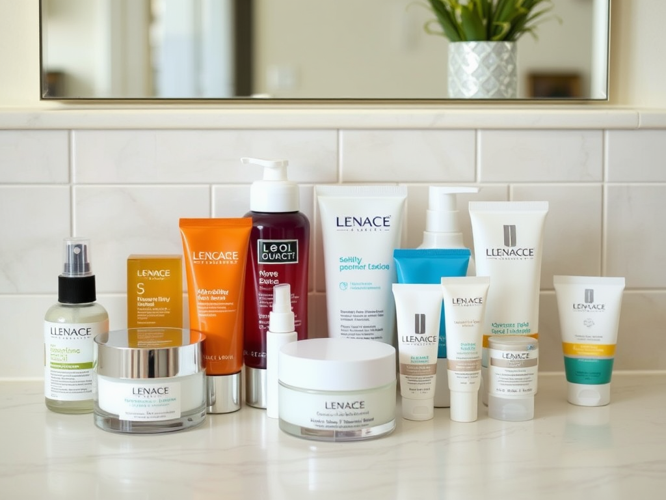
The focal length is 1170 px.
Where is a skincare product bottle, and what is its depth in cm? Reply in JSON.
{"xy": [273, 268], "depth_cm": 78.4}
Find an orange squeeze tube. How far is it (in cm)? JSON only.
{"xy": [218, 300], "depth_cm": 77.3}
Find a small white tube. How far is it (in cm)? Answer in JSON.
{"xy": [360, 257], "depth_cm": 80.2}
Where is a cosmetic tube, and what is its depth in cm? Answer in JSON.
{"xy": [509, 267], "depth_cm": 78.9}
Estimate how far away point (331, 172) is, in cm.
86.5
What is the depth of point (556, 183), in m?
0.873
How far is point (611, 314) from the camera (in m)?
0.787
